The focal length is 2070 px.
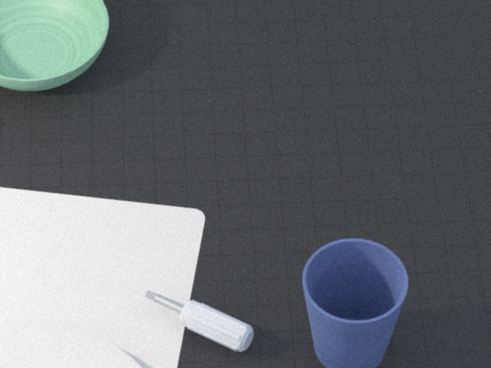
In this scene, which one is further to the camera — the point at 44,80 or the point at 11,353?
the point at 44,80

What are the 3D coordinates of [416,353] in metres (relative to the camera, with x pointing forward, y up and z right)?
(1.846, -0.152, 0.152)

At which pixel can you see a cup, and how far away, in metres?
(353, 295), 1.847 metres

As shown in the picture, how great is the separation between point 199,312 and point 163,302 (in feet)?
0.126

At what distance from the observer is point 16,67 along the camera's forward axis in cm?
205.7

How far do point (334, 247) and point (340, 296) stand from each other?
2.50 inches

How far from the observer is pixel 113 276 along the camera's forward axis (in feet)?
6.229

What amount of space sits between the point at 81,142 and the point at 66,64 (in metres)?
0.102

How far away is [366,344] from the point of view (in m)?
1.783

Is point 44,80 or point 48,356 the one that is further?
point 44,80

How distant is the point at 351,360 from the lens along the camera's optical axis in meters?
1.806

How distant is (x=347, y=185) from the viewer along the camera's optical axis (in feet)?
6.462

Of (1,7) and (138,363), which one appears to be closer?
(138,363)

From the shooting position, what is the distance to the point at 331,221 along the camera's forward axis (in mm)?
1942

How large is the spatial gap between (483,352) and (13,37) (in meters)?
0.585

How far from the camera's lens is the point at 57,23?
209.3cm

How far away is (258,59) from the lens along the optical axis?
81.58 inches

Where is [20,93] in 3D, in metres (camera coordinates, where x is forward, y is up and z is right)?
(2.041, 0.089, -0.222)
